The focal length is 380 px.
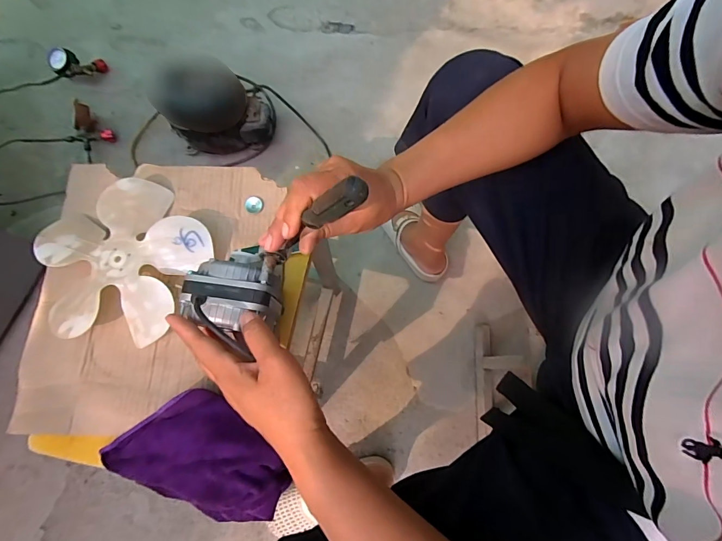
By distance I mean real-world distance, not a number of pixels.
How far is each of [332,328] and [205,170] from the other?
1.594ft

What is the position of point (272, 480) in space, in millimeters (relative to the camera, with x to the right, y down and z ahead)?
(-81, 192, 345)

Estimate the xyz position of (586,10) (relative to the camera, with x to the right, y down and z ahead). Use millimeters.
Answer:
(617, -712, 1031)

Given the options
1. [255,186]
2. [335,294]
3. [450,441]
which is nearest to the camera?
[255,186]

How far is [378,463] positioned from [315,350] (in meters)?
0.255

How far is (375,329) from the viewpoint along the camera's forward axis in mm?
846

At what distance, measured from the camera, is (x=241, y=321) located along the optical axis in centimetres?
32.7

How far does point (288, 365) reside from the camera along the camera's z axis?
0.293 m

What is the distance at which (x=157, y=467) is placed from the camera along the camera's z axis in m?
0.347

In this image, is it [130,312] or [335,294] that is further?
[335,294]

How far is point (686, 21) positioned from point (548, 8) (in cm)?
102.5

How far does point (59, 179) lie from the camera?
0.967m

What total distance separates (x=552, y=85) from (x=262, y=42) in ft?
3.057

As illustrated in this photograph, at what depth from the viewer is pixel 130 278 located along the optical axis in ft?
1.296

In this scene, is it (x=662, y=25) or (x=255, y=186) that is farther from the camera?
(x=255, y=186)

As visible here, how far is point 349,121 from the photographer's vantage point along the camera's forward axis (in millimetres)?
974

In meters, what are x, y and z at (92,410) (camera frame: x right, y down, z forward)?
(-0.272, 0.142, 0.382)

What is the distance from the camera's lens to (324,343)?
84.4cm

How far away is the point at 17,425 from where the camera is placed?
384 mm

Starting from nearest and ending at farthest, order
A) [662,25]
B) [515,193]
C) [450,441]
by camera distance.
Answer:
[662,25], [515,193], [450,441]

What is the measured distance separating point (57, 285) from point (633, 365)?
0.553 metres

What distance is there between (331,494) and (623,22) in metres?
1.323
